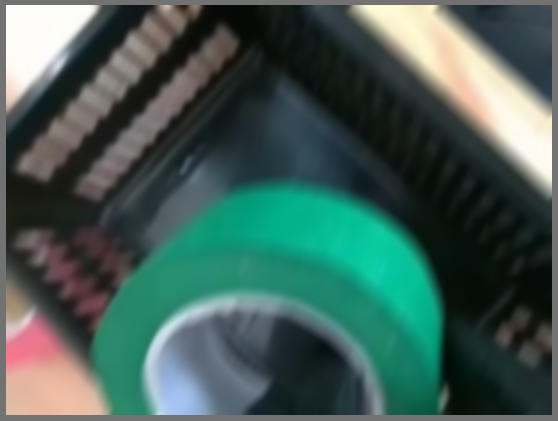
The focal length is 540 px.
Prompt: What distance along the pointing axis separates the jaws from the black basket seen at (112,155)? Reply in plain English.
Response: Approx. 8.6 centimeters.

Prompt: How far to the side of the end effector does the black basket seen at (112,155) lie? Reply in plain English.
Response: It's 9.3 centimeters left.

